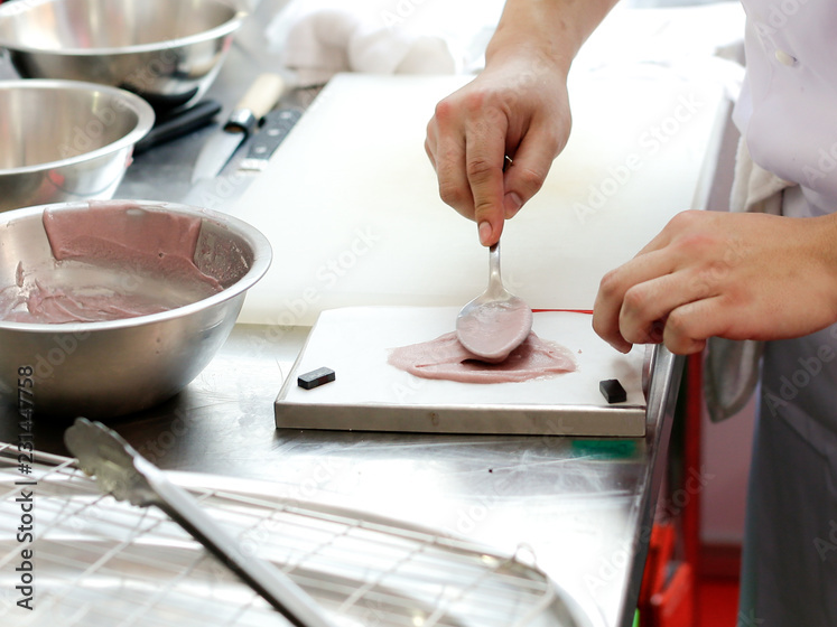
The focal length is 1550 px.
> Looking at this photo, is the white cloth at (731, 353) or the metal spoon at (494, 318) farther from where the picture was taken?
white cloth
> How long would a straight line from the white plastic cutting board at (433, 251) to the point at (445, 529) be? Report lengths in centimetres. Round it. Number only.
31
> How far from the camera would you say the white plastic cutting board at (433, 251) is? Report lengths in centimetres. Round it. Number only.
110
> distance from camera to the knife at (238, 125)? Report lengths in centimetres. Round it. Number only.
129
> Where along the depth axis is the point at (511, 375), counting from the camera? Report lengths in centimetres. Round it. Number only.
92
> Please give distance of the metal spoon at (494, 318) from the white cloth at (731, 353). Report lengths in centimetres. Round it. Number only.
30
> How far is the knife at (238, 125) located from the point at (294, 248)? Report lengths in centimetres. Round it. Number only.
23
